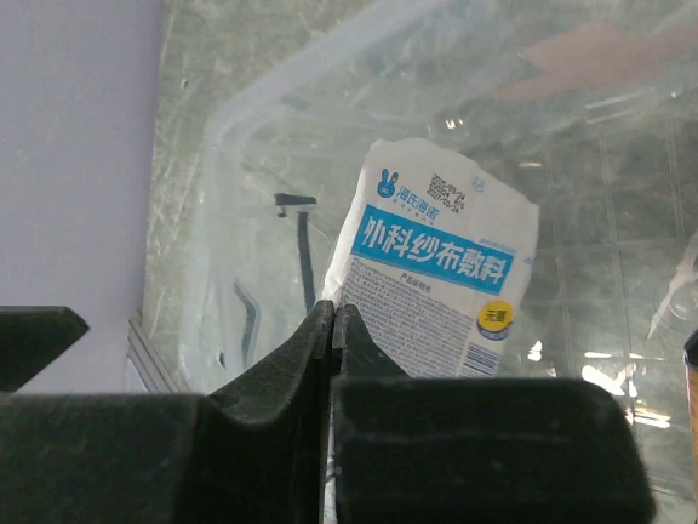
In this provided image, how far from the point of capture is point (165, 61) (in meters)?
0.48

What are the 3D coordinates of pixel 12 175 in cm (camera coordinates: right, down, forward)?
(-34.1, -8.8, 48.1)

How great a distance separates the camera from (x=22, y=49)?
0.44 metres

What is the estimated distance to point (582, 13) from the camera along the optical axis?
17.9cm

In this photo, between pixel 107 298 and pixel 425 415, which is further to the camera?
pixel 107 298

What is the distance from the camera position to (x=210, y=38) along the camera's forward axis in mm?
406

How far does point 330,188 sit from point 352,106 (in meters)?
0.05

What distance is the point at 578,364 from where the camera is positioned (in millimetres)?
196

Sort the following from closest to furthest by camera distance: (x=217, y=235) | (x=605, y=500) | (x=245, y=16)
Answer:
1. (x=605, y=500)
2. (x=245, y=16)
3. (x=217, y=235)

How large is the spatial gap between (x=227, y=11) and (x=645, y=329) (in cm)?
37.0

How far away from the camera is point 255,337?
0.36m

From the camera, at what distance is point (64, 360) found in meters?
0.61

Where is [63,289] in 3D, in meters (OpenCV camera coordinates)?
(-0.341, 0.032, 0.569)

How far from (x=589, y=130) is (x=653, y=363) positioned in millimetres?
91

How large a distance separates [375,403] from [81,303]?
65.2 centimetres

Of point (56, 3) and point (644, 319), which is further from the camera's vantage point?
point (56, 3)

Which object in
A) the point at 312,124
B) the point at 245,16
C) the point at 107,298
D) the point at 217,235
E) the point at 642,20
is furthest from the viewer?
the point at 107,298

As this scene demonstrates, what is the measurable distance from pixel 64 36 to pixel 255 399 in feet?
1.70

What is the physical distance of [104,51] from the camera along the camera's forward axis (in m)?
0.48

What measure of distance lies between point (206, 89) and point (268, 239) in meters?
0.16

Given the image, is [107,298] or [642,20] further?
[107,298]

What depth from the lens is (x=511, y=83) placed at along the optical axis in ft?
0.67

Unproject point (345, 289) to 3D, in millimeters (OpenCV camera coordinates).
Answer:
(-1, 8, 149)
